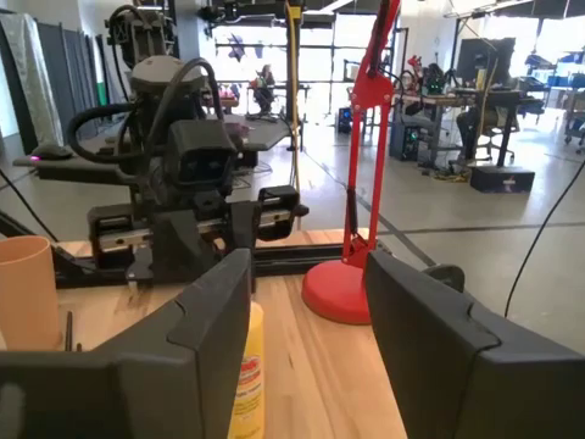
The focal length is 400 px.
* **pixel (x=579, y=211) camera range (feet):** 11.0
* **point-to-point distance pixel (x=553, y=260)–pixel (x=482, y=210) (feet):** 3.0
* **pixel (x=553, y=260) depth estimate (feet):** 8.3
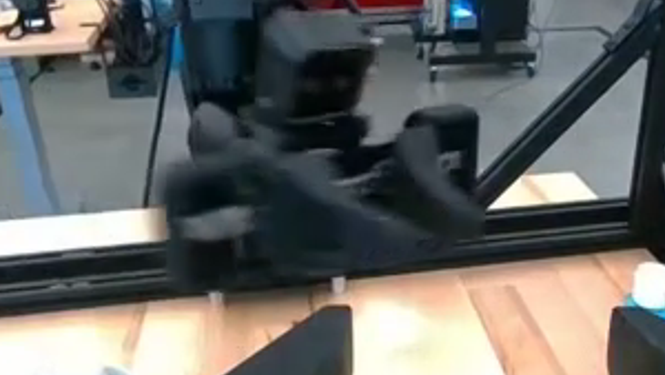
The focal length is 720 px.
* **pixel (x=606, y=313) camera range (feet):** 1.9
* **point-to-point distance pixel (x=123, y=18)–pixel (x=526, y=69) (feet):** 8.7
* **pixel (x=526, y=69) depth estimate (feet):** 13.5
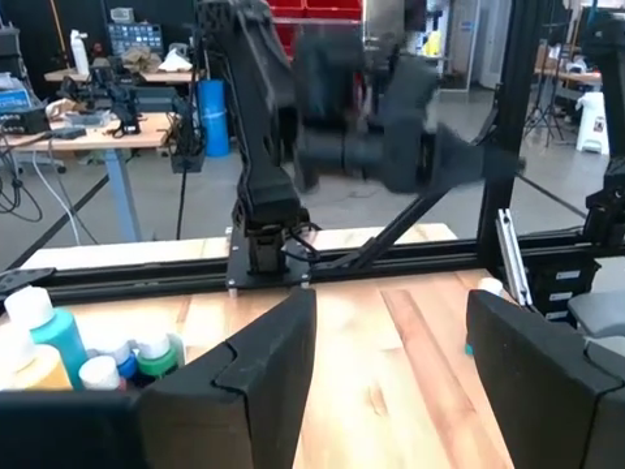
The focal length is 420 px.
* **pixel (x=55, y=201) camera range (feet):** 10.7
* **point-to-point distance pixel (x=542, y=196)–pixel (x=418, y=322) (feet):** 10.6
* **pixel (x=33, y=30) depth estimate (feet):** 12.6
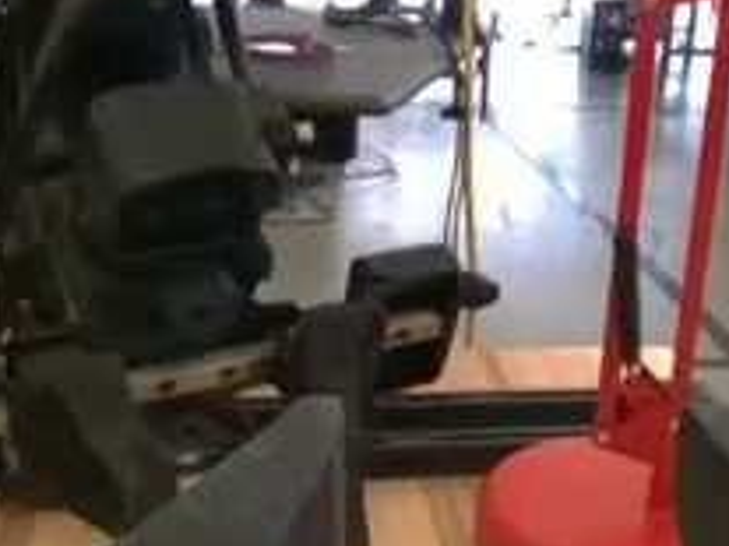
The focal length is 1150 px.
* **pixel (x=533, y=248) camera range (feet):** 11.4
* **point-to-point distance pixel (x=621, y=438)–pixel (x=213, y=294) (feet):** 0.9
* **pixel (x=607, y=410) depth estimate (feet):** 1.9
